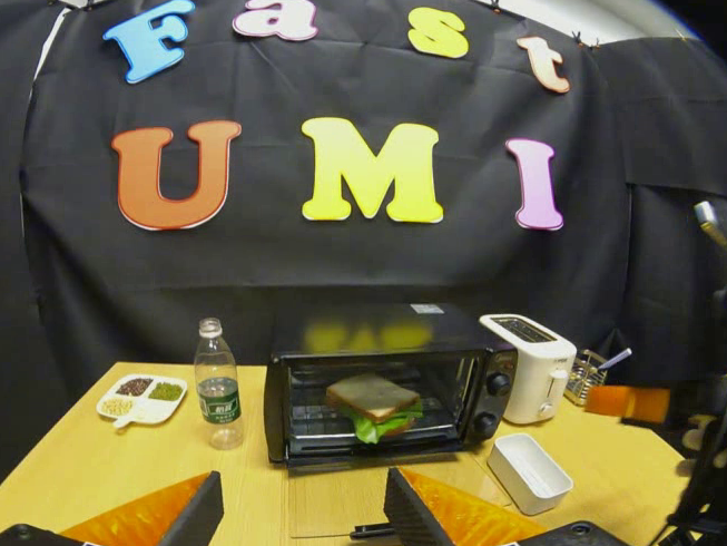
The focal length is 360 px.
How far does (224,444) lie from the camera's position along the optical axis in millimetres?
415

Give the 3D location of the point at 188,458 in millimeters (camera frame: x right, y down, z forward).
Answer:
(-235, 284, 379)

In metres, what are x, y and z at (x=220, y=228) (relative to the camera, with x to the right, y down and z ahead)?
(-0.307, -0.118, 0.732)

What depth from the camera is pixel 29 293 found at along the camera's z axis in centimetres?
55.7

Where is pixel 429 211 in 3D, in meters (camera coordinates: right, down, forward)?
(0.162, -0.173, 0.847)

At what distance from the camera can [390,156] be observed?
0.810 m

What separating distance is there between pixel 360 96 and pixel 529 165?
482mm

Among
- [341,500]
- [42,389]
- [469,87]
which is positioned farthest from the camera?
[469,87]

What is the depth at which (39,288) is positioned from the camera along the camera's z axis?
0.586 meters

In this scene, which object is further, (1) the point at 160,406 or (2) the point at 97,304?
(2) the point at 97,304

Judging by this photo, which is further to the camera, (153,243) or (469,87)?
(469,87)

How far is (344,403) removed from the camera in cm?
46.2

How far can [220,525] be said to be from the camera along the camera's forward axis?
27.4 centimetres

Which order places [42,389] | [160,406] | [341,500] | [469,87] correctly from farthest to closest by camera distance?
[469,87] → [42,389] → [160,406] → [341,500]

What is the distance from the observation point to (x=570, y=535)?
5.9cm

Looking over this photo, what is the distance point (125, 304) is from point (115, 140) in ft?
1.488

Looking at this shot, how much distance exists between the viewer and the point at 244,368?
679 mm

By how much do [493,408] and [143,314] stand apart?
2.455ft

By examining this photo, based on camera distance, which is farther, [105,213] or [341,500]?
[105,213]

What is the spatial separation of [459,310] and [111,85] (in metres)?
0.979

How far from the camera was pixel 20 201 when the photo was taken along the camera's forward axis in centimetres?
53.0

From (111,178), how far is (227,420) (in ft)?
2.182

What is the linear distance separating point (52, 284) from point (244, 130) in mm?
622
